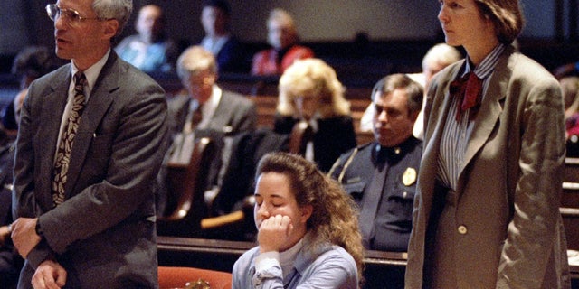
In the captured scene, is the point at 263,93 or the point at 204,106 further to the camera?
the point at 263,93

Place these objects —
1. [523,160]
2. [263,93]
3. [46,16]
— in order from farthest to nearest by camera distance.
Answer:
[46,16] > [263,93] > [523,160]

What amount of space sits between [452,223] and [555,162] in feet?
1.21

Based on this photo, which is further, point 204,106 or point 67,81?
point 204,106

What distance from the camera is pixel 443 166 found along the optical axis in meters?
4.87

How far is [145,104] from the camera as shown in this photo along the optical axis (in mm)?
5211

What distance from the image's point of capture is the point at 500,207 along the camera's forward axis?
460 centimetres

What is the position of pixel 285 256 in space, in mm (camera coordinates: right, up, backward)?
(-11, -295, -5098)

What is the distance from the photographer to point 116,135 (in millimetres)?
5176

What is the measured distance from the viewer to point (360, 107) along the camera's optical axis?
1362 centimetres

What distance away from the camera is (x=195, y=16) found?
19.4 meters

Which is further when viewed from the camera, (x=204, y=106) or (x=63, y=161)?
(x=204, y=106)

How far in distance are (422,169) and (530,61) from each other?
40 cm

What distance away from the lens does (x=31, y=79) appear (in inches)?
425

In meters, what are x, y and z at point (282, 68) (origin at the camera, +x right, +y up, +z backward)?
(-0.05, 0.59, -15.14)

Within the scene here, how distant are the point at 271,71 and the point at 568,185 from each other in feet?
25.7

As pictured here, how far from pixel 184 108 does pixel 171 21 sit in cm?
763

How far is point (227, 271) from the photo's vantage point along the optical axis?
6918mm

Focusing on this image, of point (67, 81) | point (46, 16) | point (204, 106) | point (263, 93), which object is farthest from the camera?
point (46, 16)

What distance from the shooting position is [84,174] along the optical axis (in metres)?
5.11

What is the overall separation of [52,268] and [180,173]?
198 inches

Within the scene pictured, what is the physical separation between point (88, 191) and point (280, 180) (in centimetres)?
52

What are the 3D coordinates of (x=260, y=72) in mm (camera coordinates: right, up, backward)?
(-233, 570, -15437)
